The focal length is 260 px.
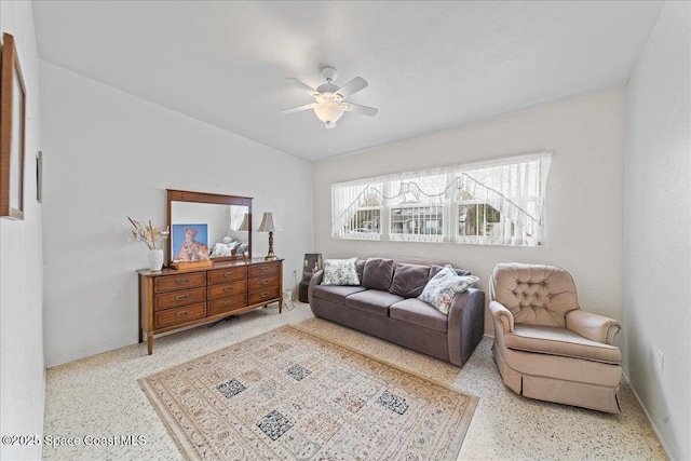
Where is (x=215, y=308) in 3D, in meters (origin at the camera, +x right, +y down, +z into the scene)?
(-1.56, 0.93, 3.15)

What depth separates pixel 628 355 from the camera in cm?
221

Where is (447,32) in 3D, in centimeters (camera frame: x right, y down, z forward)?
(72, -139, 184)

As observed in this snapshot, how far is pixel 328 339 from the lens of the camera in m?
3.00

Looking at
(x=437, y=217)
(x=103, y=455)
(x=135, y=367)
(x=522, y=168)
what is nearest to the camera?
(x=103, y=455)

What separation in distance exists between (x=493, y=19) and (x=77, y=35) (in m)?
3.09

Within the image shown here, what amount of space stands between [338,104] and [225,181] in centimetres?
223

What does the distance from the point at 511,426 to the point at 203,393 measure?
7.31ft

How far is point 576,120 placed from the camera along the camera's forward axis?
262 cm

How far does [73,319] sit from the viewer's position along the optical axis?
2.54m

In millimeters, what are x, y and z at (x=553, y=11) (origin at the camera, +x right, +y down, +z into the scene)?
(1308, -1379, 1650)

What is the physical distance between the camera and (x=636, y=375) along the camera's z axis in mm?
2041

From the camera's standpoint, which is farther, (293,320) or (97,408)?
(293,320)

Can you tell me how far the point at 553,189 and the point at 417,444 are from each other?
8.85 feet

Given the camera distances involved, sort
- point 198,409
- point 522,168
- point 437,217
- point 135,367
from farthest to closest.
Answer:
point 437,217
point 522,168
point 135,367
point 198,409

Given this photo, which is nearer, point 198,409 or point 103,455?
point 103,455

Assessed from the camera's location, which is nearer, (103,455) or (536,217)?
(103,455)

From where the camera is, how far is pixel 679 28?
1494mm

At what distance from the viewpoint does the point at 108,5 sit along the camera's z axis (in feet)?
5.82

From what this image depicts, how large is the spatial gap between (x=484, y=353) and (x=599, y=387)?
0.99 metres

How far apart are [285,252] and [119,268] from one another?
2.21 metres

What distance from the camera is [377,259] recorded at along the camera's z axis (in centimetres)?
378

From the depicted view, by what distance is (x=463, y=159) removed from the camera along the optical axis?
330cm
